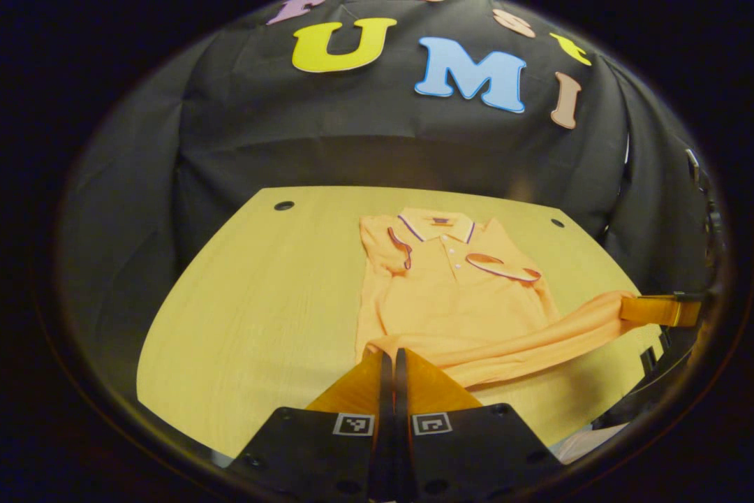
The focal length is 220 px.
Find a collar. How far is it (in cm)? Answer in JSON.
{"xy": [422, 221], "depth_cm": 53.2}
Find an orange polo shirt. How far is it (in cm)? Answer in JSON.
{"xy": [459, 304], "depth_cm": 33.3}
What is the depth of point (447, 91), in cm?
48.4
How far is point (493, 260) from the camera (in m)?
0.406
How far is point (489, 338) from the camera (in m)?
0.280
